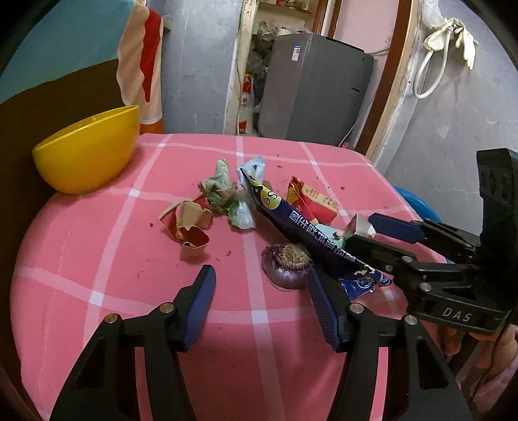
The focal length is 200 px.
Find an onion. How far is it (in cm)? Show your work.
Location: (287, 263)
Edge pixels: (262, 268), (311, 264)
Apparent span = sqrt((311 - 262)**2 + (268 - 264)**2) = 49 px
Physical span ~ 3.4 cm
Depth = focal length * physical span / apparent span = 200 * 3.4 / 49 = 13.9 cm
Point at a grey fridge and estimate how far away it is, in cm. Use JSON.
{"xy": [317, 78], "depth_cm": 85.1}
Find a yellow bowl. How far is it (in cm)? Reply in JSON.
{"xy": [94, 167], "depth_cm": 12.8}
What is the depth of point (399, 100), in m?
0.628
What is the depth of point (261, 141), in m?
0.297
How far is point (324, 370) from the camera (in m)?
0.087
